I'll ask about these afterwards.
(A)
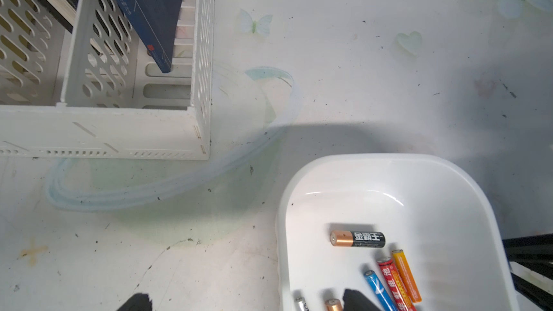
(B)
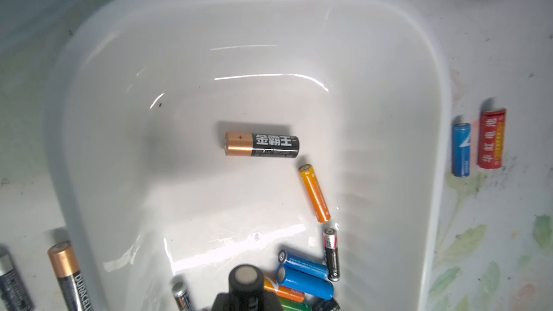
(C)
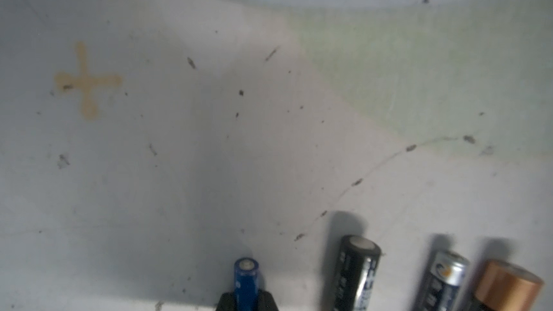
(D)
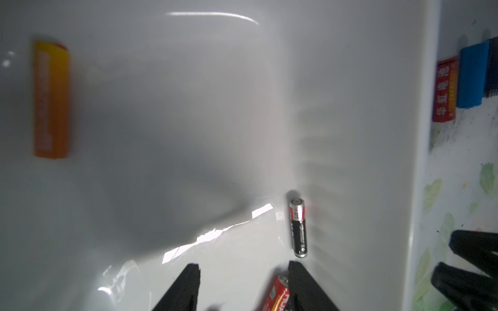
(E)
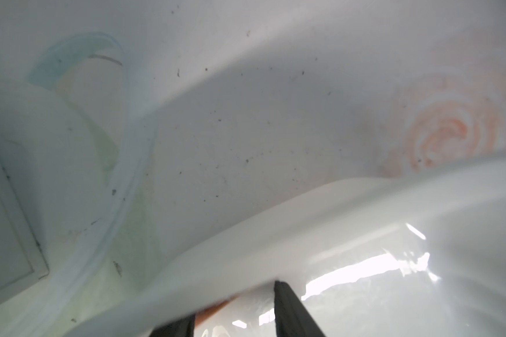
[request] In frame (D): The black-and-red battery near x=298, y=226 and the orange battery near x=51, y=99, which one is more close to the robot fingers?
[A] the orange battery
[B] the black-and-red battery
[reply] [B]
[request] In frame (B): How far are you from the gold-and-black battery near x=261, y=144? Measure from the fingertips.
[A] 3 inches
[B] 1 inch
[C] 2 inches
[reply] [A]
